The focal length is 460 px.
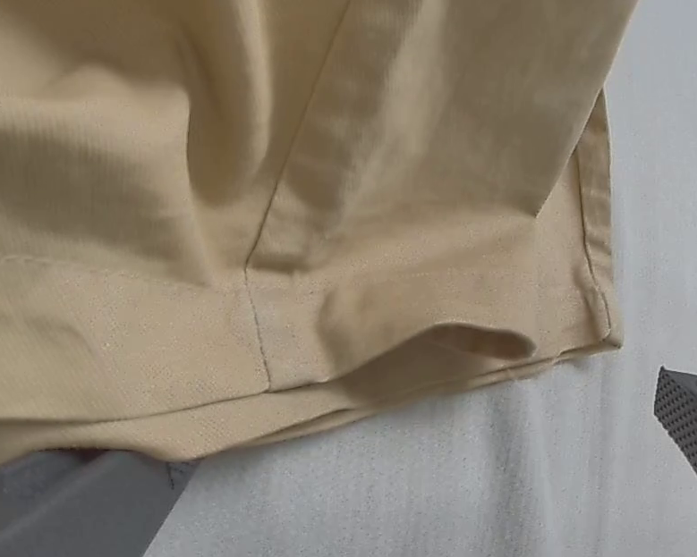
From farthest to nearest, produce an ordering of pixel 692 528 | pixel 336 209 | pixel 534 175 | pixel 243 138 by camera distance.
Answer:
pixel 692 528 > pixel 534 175 > pixel 336 209 > pixel 243 138

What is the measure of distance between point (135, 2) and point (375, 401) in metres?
0.10

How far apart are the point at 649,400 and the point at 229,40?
0.21 meters

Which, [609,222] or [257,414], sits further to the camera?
[609,222]

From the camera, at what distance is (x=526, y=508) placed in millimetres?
143

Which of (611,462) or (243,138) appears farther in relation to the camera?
(611,462)

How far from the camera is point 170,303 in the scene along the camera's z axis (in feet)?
0.29

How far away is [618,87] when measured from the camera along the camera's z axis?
0.650 ft

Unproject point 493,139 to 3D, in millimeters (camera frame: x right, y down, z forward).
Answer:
(36, -34, 108)

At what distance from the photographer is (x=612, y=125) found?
0.19 metres

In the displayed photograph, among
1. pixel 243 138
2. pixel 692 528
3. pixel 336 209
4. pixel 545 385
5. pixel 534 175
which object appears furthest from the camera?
pixel 692 528

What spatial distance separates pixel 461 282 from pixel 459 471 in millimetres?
59

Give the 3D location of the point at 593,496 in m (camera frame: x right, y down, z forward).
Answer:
(0.087, 0.087, 0.159)

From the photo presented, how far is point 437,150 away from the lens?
10.1 cm

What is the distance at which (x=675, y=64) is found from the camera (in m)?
0.23

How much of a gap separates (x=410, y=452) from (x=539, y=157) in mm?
91

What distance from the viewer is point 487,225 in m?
0.14

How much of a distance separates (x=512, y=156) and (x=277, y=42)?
7.5 cm

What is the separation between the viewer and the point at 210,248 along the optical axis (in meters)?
0.09

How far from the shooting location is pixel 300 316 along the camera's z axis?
0.351 ft

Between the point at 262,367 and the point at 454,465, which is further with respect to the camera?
the point at 454,465

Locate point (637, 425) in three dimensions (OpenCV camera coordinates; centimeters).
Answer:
(11.7, 6.8, 17.5)

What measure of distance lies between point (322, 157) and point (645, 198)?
18.6cm
